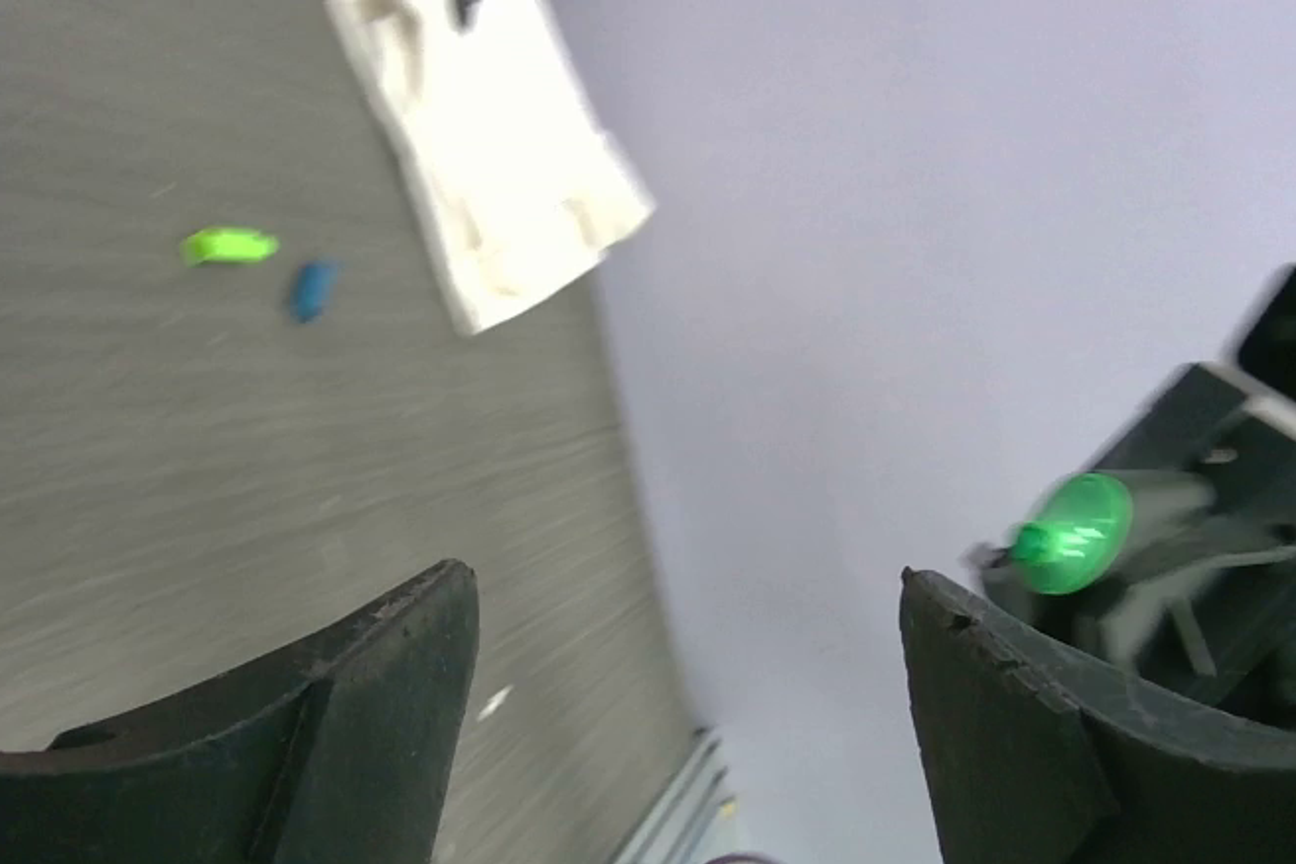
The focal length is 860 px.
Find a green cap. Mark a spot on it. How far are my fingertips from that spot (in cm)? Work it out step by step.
Where the fingertips would meet: pixel (685, 581), depth ≈ 14.9 cm
Green cap: pixel (1068, 543), depth ≈ 16.8 cm
Ahead = object depth - fingertip depth = 16.8 - 14.9 = 1.9 cm
Right of the fingertips ≈ 7.5 cm
Down from the fingertips ≈ -0.5 cm
Total distance = sqrt(ahead^2 + right^2 + down^2) = sqrt(1.9^2 + 7.5^2 + (-0.5)^2) = 7.8 cm
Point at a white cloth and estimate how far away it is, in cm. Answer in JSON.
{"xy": [529, 198], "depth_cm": 62.0}
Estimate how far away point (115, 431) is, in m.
0.319
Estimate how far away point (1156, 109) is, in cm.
63.8
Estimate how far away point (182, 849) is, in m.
0.064
